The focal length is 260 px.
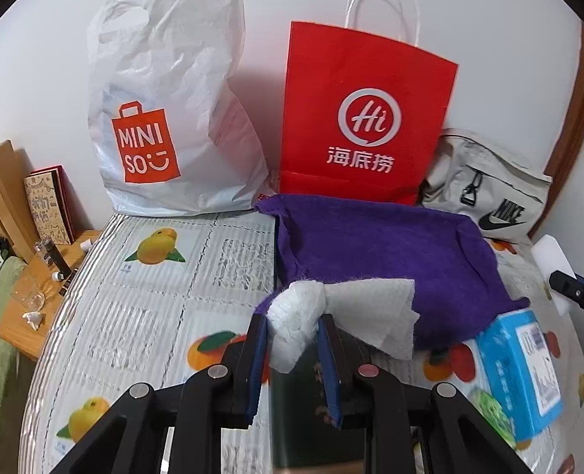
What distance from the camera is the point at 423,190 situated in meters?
0.43

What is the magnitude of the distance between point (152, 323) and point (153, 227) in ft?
0.51

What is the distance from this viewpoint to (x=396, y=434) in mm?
45

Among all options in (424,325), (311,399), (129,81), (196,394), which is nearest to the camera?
(196,394)

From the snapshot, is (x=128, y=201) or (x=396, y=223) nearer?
(x=128, y=201)

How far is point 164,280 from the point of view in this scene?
277 millimetres

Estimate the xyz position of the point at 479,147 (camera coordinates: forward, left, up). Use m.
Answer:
(0.332, -0.311, 0.157)

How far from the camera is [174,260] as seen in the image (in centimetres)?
30.0

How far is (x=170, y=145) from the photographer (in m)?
0.25

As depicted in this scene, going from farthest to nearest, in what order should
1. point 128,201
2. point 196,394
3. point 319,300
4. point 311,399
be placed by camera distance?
point 128,201
point 311,399
point 319,300
point 196,394

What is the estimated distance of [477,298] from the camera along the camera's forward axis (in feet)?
0.97

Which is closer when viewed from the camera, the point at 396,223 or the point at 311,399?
the point at 311,399

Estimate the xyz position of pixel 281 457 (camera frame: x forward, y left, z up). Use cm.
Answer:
(12.0, 0.6, -13.9)

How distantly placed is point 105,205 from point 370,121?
0.61 m

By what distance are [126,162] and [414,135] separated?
383 mm

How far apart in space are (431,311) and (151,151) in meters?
0.38

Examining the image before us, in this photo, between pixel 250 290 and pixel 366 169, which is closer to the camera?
pixel 250 290

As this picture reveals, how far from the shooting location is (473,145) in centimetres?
33.4

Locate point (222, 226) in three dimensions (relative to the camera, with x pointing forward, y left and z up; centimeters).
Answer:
(35.3, 9.6, 1.6)

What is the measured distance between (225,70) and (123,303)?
278 millimetres

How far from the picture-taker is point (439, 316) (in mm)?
272

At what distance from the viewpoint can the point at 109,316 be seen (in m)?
0.23
